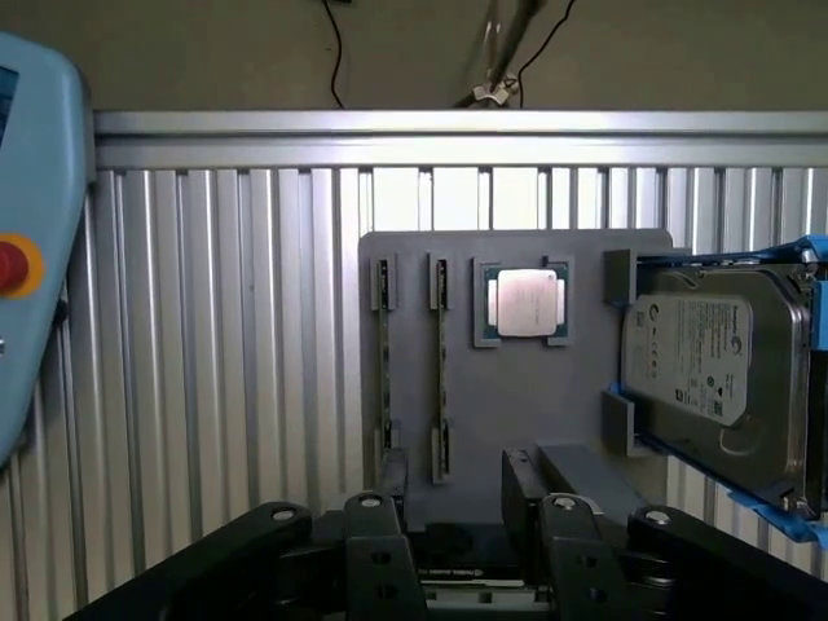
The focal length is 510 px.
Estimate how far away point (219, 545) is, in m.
0.088
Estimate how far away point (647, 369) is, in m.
0.300
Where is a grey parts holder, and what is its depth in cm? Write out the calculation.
Position in the image: (449, 400)
Edge pixels: (362, 378), (617, 374)
Apparent size = sqrt((617 - 362)**2 + (378 - 374)**2) = 255 px
Real size ~ 17.1 cm
Distance from the camera = focal length * real size / apparent size = 510 * 17.1 / 255 = 34.2 cm
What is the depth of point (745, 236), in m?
0.346
